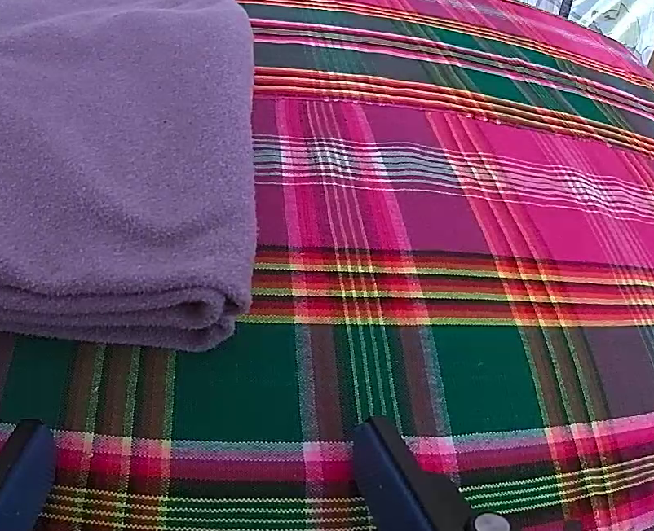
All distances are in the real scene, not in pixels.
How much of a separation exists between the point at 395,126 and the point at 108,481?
19.5cm

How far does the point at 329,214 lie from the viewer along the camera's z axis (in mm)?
184

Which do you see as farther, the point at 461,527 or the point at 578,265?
the point at 578,265

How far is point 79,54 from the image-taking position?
0.503 feet

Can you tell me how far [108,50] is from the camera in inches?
6.25

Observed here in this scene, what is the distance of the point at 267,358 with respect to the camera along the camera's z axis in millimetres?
140

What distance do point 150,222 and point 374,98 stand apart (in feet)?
0.531

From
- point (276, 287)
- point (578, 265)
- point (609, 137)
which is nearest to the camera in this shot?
point (276, 287)

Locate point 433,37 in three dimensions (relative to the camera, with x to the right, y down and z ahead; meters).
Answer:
(0.086, -0.165, 0.336)

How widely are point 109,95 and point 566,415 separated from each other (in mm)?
182

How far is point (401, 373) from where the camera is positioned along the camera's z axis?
0.475 feet

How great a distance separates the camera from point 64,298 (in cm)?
11.4

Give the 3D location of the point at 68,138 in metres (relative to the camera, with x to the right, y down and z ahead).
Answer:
(-0.074, -0.039, 0.129)

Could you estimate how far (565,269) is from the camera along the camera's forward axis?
0.190 meters

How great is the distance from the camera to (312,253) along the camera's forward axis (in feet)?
0.558

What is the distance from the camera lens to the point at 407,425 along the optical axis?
134 mm

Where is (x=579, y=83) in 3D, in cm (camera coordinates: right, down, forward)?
(20.9, -14.3, 34.5)

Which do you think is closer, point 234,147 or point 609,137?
point 234,147

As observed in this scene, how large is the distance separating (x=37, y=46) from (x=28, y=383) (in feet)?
0.403

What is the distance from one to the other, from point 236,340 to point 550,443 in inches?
4.05

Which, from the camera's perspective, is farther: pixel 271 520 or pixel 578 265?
pixel 578 265

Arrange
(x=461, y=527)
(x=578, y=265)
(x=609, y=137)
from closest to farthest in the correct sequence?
1. (x=461, y=527)
2. (x=578, y=265)
3. (x=609, y=137)

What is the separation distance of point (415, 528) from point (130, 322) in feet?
0.282
